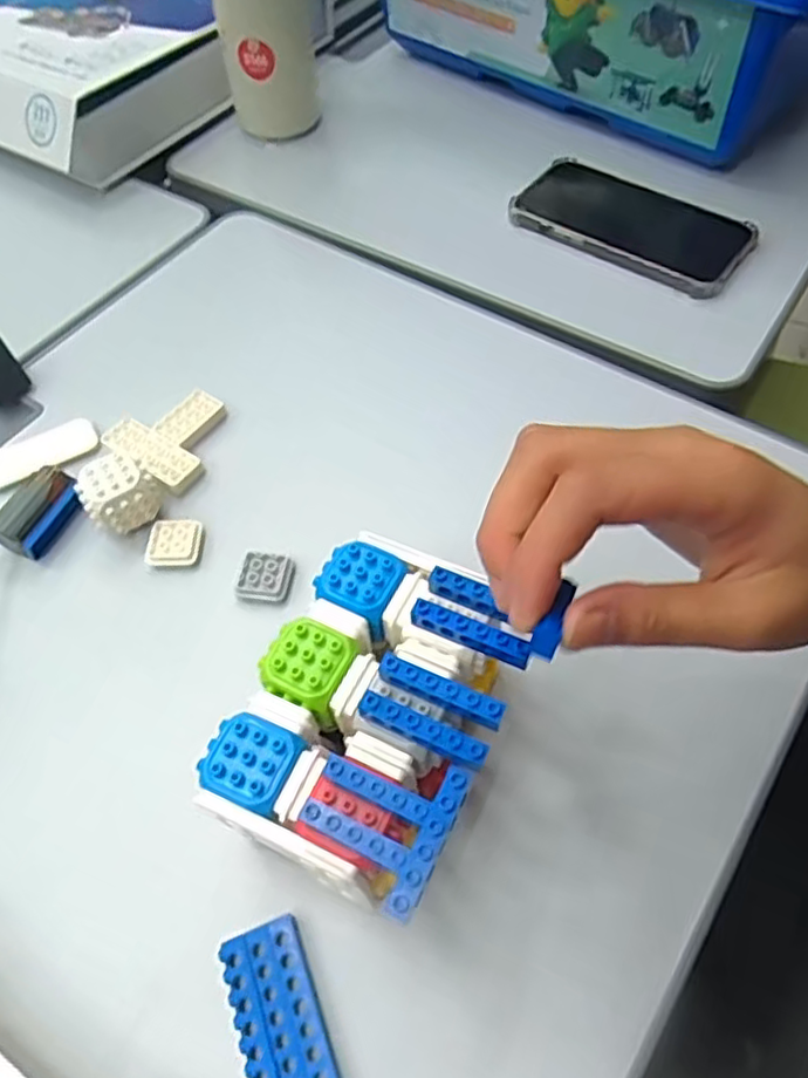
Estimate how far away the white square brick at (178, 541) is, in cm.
39.9
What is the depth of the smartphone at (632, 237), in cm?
52.8
